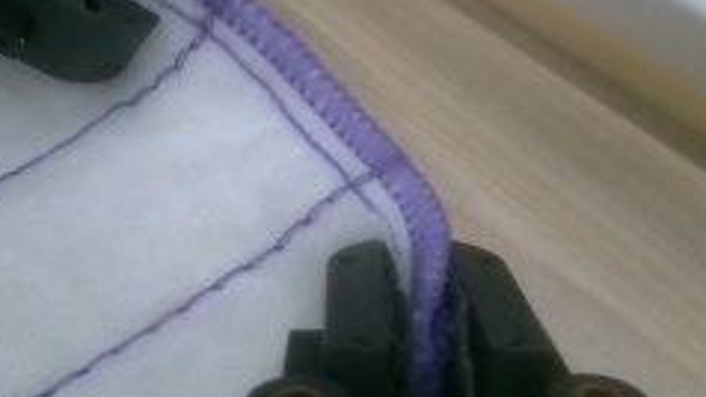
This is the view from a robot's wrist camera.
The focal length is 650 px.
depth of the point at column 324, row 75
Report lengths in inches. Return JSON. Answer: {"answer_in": 5}
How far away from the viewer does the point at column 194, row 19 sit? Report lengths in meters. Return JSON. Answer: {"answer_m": 0.12}
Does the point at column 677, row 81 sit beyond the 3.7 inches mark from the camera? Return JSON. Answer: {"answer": true}
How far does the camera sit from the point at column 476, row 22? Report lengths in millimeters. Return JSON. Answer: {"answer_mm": 143}
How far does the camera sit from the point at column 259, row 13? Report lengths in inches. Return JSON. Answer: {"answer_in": 5}
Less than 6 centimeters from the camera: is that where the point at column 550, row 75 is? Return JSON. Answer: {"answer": false}
